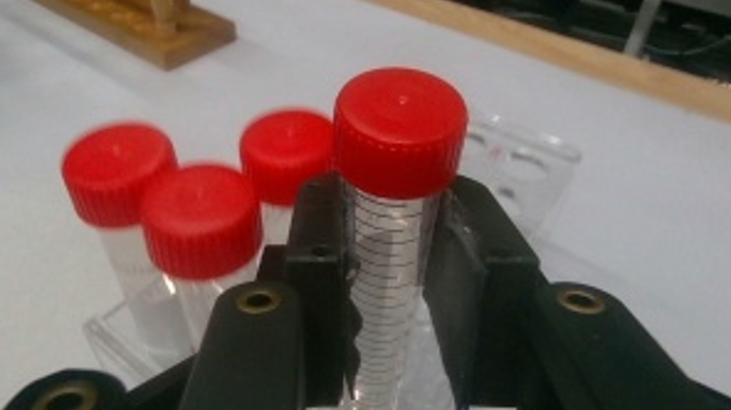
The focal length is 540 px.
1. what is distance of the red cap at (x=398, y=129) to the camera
0.068 meters
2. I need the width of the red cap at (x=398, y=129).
0.017 meters
